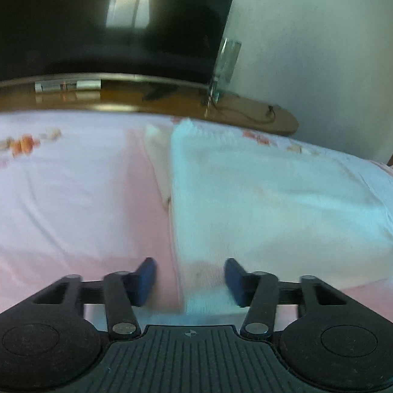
Query: Based on this photo, what's the distance between the bed at (54, 211) and point (107, 127)?
Result: 179 mm
Query: How distant is point (30, 94) from point (338, 112)?
Result: 1589 mm
Query: I need to know which is nearer the camera, point (369, 136) or the bed at (54, 211).
Result: the bed at (54, 211)
Query: Can you see whether point (129, 174) or point (338, 112) is farther from the camera?
Result: point (338, 112)
Query: What's the camera's distance to point (24, 220)?
Result: 150 mm
